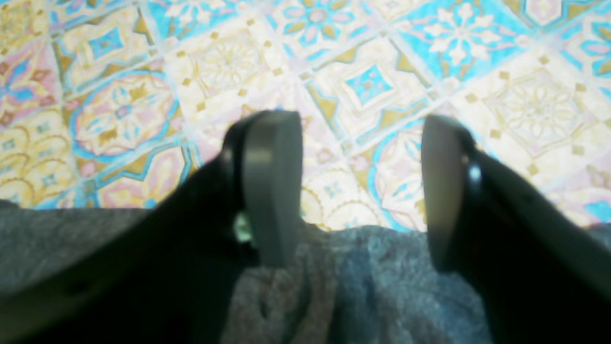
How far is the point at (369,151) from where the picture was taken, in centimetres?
25 centimetres.
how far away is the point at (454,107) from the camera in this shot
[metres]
0.25 metres.
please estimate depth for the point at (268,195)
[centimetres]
9 centimetres.
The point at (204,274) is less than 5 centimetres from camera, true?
No.
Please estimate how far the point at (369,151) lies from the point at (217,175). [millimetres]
178 millimetres.
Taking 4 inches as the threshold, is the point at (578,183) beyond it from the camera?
Yes.
